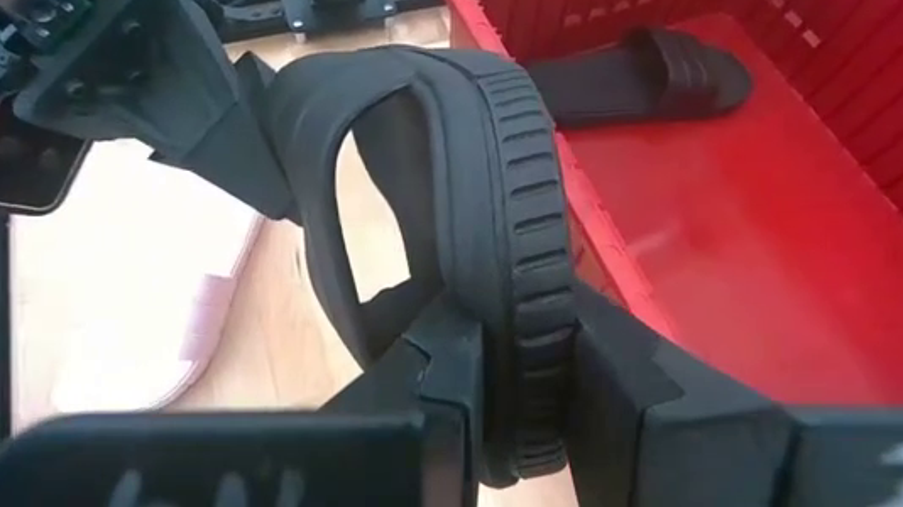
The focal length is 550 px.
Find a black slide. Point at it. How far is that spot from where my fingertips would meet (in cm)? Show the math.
Where the fingertips would meet: pixel (527, 297), depth: about 10.9 cm
Black slide: pixel (667, 78), depth: about 56.8 cm
Ahead = object depth - fingertip depth = 56.8 - 10.9 = 45.9 cm
Right of the fingertips: about 19.0 cm
Down from the fingertips: about -14.9 cm
Straight-line distance = sqrt(ahead^2 + right^2 + down^2) = sqrt(45.9^2 + 19.0^2 + (-14.9)^2) = 51.9 cm
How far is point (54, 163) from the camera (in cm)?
22.4
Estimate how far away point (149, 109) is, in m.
0.191
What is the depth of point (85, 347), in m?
0.444
